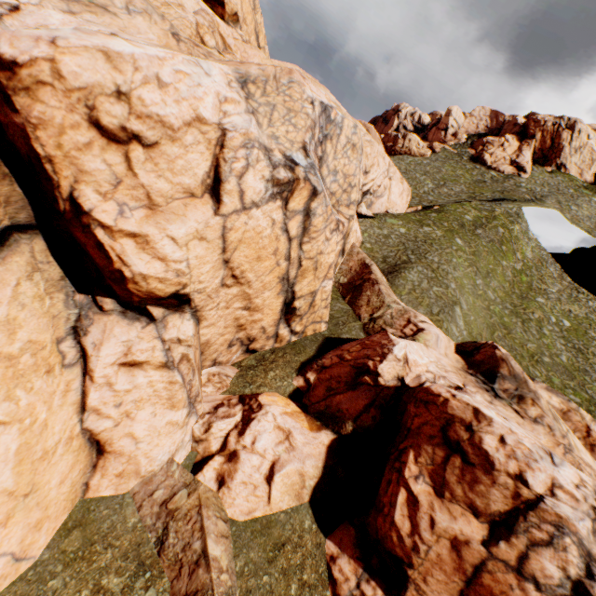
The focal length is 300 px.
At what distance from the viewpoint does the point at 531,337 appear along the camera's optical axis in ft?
99.0

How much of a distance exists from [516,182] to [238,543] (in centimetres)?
7782

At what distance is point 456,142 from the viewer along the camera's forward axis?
7388 cm

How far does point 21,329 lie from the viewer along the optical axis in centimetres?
1049

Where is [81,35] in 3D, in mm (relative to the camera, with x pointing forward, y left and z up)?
(8805, 6397, 7745)

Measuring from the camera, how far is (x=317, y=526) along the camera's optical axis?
42.0 ft

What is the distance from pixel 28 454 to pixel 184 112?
43.0ft

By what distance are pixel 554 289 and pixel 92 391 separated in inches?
1902

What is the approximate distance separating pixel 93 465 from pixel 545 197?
253 feet

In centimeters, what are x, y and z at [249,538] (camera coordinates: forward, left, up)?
(1184, 194, -957)

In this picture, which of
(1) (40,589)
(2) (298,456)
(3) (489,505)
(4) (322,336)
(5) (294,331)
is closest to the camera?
(1) (40,589)

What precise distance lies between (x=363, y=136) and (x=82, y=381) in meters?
32.9

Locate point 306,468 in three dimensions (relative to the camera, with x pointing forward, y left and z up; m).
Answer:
(14.00, -0.42, -8.03)

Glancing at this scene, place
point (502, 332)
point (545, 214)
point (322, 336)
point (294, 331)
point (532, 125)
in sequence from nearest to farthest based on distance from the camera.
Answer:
point (294, 331)
point (322, 336)
point (502, 332)
point (545, 214)
point (532, 125)

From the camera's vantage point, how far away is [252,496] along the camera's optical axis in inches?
498

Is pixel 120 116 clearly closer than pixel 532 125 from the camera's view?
Yes

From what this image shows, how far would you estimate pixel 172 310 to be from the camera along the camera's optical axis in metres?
13.4

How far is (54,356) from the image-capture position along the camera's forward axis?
11.4 m

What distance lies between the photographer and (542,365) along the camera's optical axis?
2723 cm

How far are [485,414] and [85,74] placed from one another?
1849 centimetres

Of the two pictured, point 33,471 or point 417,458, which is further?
point 417,458

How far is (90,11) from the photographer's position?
47.5ft
